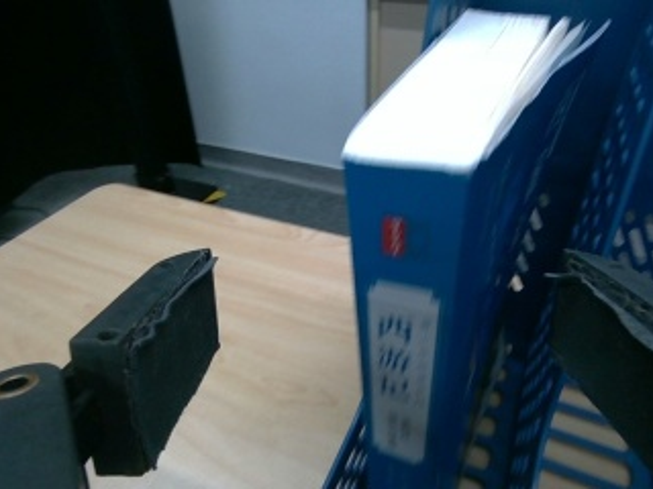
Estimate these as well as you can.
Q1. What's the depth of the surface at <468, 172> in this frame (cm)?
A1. 8.9 centimetres.

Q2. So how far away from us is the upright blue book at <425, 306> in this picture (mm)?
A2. 114 millimetres.

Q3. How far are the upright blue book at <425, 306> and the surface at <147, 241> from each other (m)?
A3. 0.437 metres.

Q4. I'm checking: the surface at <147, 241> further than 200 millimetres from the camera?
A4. Yes.

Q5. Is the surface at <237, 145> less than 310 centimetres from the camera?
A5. Yes.

